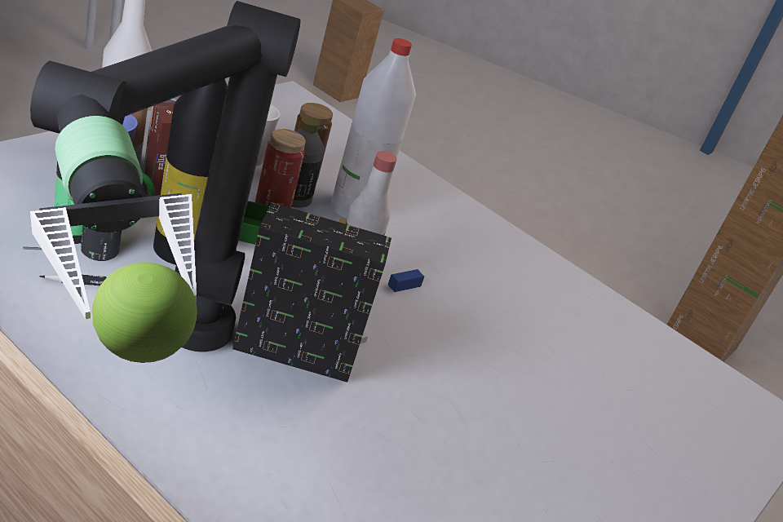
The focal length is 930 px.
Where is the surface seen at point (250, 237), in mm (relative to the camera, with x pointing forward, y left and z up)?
(1435, 218, 36)

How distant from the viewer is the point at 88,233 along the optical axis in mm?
1282

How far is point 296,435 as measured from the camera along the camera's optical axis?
113.7 cm

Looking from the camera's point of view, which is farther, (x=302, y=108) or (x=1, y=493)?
(x=302, y=108)

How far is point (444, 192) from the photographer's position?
5.710 ft

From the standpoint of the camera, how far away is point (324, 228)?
3.797 feet

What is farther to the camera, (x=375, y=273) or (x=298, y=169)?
(x=298, y=169)

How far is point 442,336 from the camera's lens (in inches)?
54.22

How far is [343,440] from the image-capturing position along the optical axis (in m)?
1.151

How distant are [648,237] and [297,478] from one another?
8.241 ft

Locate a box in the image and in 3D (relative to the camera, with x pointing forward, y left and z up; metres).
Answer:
(310, 291), at (1.166, 0.102, -0.039)

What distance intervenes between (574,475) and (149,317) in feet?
2.280

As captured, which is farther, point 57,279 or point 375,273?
point 57,279

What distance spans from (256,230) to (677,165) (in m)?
2.930

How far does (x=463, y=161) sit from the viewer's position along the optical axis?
3453 millimetres

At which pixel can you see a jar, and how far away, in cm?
(280, 168), 144.4 cm

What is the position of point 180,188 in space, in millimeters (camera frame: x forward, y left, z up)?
(1278, 291, 100)

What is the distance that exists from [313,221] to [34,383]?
431 millimetres

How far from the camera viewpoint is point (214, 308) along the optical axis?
119.7 cm
